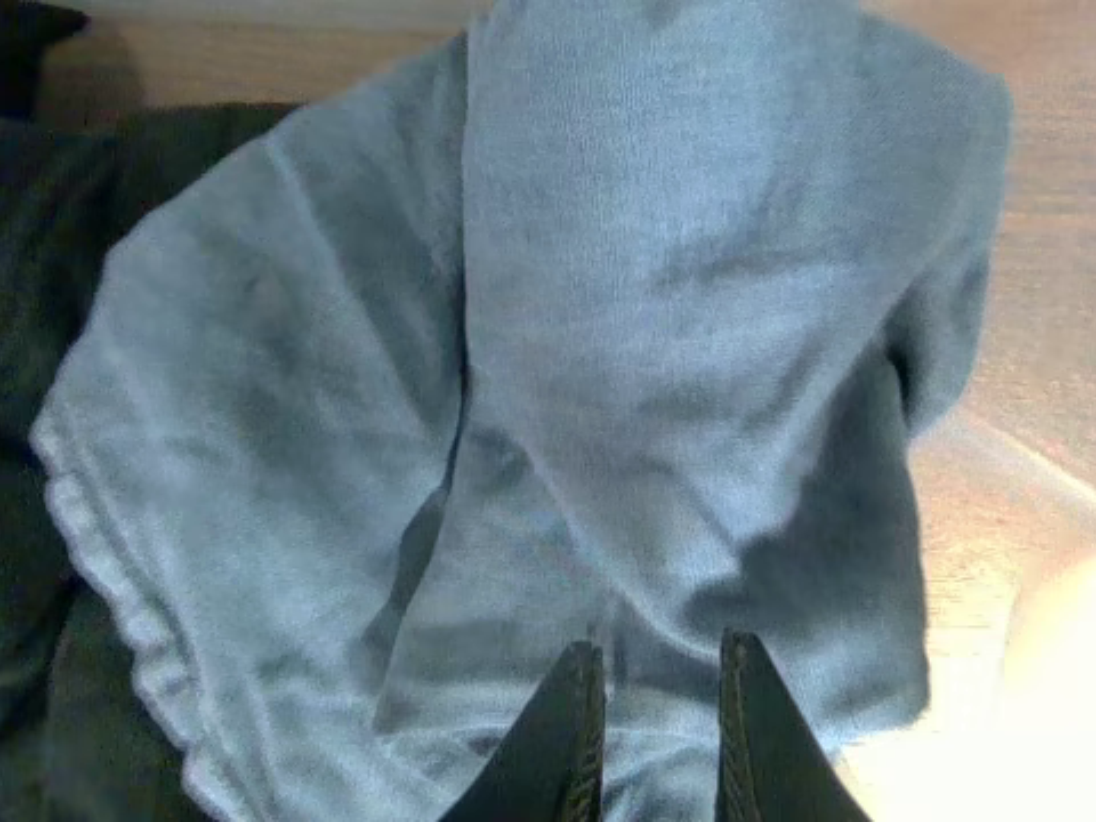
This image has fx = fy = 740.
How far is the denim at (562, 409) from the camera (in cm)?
13.7
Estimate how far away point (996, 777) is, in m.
0.211
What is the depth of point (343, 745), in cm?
14.9
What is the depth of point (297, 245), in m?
0.123
